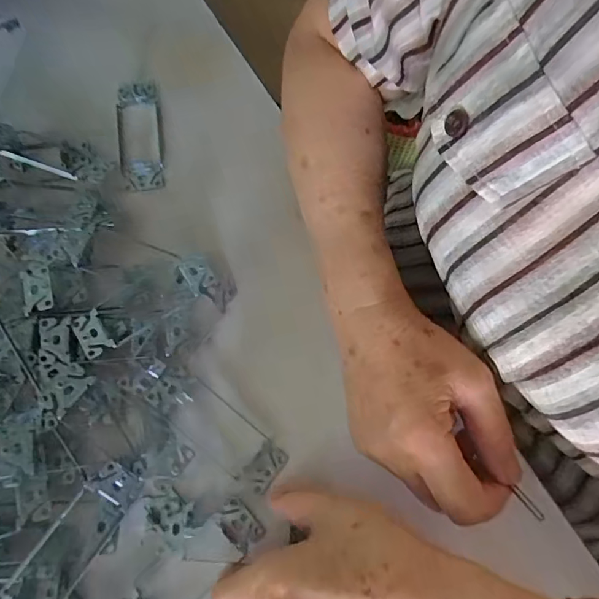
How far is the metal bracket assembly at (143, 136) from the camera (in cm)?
40.6
